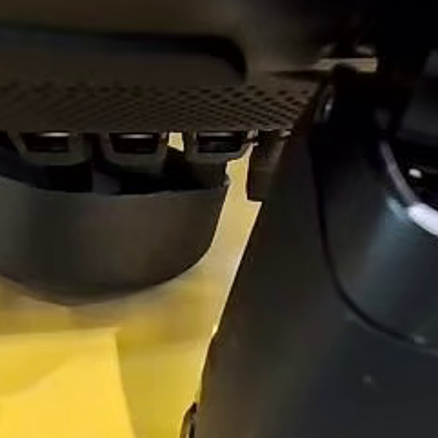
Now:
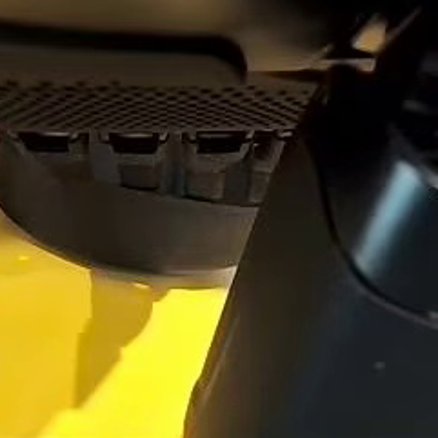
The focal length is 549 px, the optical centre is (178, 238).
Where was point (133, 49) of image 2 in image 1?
on the gripper
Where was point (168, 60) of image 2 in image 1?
on the gripper
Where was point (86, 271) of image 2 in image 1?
[143, 315]
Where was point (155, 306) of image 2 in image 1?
hidden
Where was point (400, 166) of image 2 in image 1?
moved
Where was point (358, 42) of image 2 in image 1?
on the gripper
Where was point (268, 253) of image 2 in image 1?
on the gripper
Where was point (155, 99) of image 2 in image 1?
on the gripper
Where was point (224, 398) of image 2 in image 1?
on the gripper
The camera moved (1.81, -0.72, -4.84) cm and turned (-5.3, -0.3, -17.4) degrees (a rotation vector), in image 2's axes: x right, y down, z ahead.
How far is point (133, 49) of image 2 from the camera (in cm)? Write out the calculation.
Same point in image 1: it moves with the camera, so can't triangulate
Estimated depth: about 6.2 cm
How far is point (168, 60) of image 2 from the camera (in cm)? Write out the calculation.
Same point in image 1: it moves with the camera, so can't triangulate
Estimated depth: about 6.3 cm
